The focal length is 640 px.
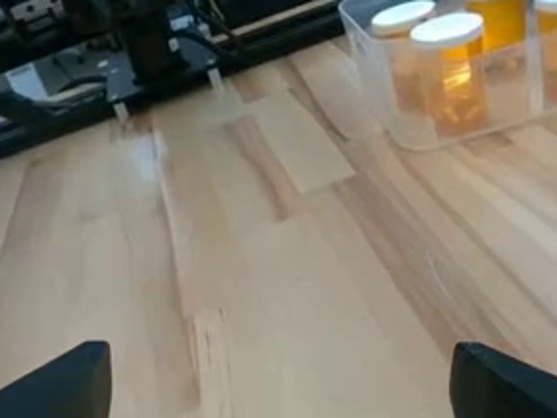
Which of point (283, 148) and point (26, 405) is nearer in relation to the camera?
point (26, 405)

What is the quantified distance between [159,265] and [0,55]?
77.7cm

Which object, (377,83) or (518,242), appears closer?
(518,242)

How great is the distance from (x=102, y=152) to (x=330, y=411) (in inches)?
16.63

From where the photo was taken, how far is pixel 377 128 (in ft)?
1.622

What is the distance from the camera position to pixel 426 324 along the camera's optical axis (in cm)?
30.1

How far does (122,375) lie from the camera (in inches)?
12.78

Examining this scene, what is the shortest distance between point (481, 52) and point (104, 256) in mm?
286

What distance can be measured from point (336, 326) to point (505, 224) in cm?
11.2

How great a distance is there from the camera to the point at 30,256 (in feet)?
1.543

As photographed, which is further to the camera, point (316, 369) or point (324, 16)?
point (324, 16)

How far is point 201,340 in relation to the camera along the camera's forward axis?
33.4cm

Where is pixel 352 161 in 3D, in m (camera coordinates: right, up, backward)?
(0.051, 0.032, -0.459)

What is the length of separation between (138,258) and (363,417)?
214mm

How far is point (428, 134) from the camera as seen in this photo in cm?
44.2

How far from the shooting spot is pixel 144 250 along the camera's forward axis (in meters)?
0.430

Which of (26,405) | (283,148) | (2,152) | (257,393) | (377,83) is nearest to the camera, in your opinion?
(26,405)

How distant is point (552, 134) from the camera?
0.420m

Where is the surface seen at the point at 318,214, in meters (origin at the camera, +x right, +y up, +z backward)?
(0.025, -0.004, -0.411)

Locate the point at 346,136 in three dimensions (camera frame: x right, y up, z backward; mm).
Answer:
(51, 55, -499)

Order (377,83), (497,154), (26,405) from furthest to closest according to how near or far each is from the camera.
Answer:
(377,83) > (497,154) > (26,405)

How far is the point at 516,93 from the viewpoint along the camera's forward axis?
0.428 meters

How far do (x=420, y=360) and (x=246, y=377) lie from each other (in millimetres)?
82
